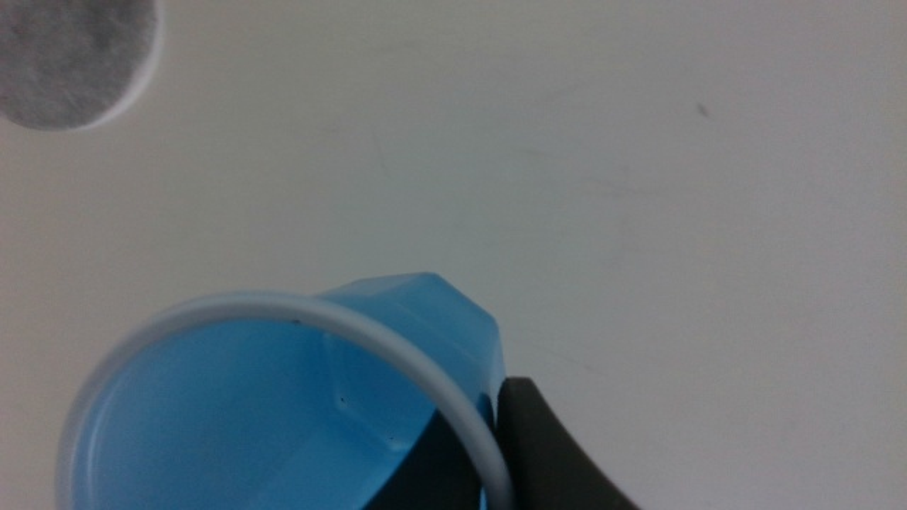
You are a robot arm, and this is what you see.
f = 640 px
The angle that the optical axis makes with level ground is 84 degrees.
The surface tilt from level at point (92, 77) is 2 degrees.
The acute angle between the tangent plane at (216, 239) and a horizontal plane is 0 degrees.
